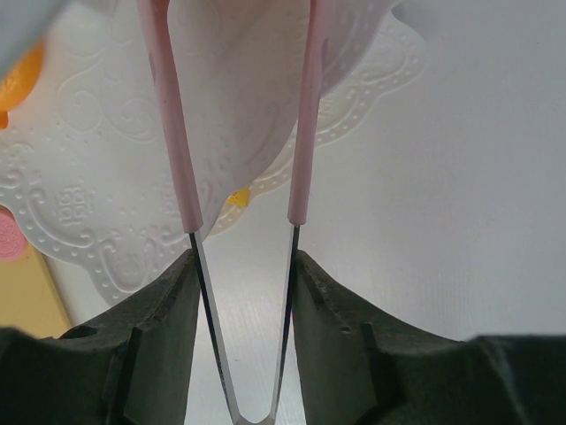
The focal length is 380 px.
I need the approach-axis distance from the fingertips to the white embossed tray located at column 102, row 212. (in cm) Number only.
3.0
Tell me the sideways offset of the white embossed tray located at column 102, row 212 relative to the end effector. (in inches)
left: 2.6
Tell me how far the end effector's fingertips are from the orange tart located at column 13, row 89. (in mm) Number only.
115
